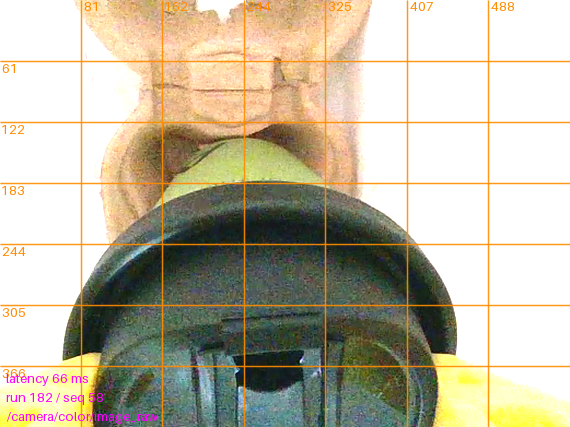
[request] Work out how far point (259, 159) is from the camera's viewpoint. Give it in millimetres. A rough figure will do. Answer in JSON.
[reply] {"value_mm": 126}
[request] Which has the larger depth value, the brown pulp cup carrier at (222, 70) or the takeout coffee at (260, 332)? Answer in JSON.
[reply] {"value": "brown pulp cup carrier"}
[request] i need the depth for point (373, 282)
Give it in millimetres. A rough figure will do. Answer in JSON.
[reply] {"value_mm": 77}
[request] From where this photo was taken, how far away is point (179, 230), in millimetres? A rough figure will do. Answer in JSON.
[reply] {"value_mm": 77}
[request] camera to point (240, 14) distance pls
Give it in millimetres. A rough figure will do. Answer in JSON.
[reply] {"value_mm": 174}
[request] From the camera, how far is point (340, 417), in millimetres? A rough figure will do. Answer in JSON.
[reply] {"value_mm": 76}
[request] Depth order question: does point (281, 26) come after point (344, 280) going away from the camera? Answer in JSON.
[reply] {"value": true}
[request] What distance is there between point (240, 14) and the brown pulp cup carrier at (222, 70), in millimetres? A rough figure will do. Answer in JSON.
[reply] {"value_mm": 34}
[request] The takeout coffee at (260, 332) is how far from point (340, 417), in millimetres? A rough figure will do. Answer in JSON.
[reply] {"value_mm": 26}
